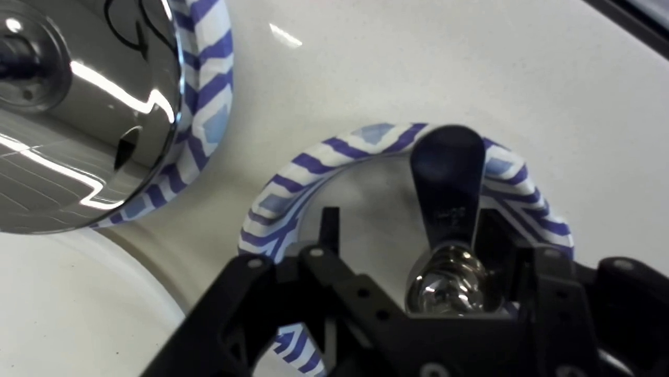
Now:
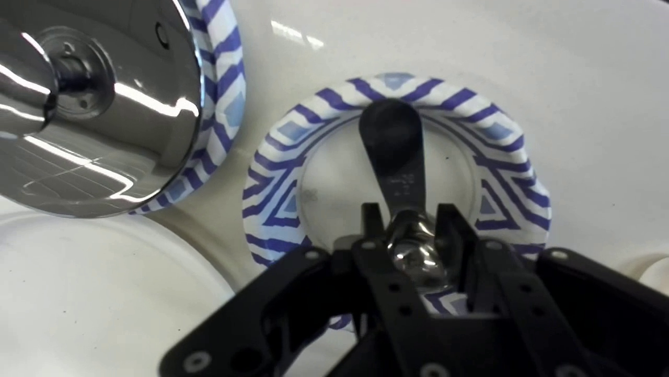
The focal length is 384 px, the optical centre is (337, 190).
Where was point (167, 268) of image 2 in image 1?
[111, 286]
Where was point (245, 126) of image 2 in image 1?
[225, 142]
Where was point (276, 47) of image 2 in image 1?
[271, 57]
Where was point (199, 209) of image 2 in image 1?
[157, 224]
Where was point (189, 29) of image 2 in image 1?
[173, 25]
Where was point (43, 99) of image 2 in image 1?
out of view
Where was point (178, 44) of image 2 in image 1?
[157, 41]
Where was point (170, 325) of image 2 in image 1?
[106, 348]
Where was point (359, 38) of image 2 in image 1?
[365, 60]
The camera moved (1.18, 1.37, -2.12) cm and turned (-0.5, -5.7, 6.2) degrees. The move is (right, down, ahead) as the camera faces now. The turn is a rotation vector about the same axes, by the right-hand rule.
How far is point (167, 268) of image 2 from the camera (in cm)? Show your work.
Match in image 1: (111, 286)
Lens distortion: small
With the camera's turn undone = (111, 286) rotated by (0.5, 5.7, -6.2) degrees = (171, 298)
Parallax in y = 298 - 268 = 30 px
Pixels from centre = 298 - 190 = 108 px
Depth = (focal length * move down - pixels from centre * move ahead) / parallax = (384 * 1.37 - 108 * (-2.12)) / 30 = (526.08 - (-228.96)) / 30 = 755.04 / 30 = 25.2 cm
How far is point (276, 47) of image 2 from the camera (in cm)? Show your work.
Match in image 1: (271, 57)
Lens distortion: small
With the camera's turn undone = (271, 57) rotated by (0.5, 5.7, -6.2) degrees = (296, 61)
Parallax in x = 296 - 276 = 20 px
Pixels from centre = 296 - 337 = -41 px
Depth = (focal length * move right - pixels from centre * move ahead) / parallax = (384 * 1.18 - (-41) * (-2.12)) / 20 = (453.12 - 86.92) / 20 = 366.2 / 20 = 18.3 cm
